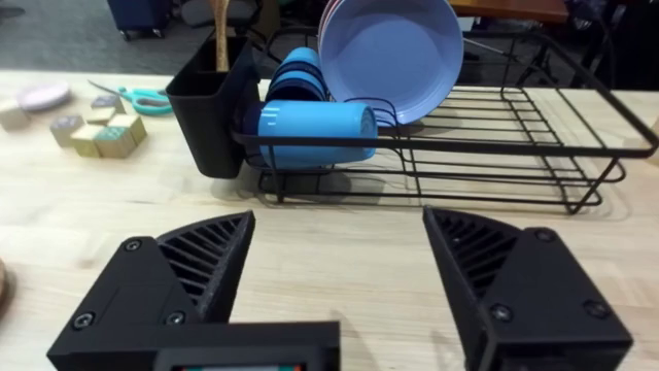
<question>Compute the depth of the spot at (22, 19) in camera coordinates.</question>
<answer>383.2 centimetres</answer>
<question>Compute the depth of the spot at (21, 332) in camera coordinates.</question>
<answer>30.0 centimetres</answer>
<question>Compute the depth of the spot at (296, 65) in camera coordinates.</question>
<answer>46.8 centimetres</answer>
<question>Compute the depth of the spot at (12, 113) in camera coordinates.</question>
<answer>51.5 centimetres</answer>
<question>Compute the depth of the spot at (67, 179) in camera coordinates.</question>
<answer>44.2 centimetres</answer>
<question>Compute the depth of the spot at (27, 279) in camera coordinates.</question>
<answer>33.7 centimetres</answer>
